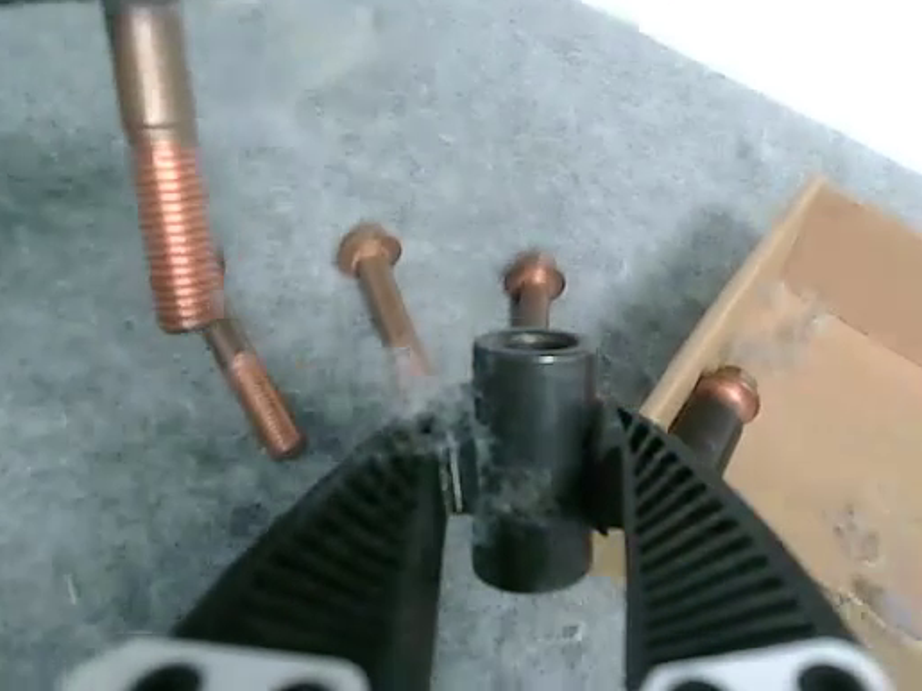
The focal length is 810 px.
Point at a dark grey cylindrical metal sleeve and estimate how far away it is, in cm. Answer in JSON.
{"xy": [536, 396], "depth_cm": 10.7}
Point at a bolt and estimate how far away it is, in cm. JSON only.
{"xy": [367, 256], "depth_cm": 26.4}
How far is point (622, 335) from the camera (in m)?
0.288
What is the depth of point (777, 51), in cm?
46.7
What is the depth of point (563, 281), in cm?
28.4
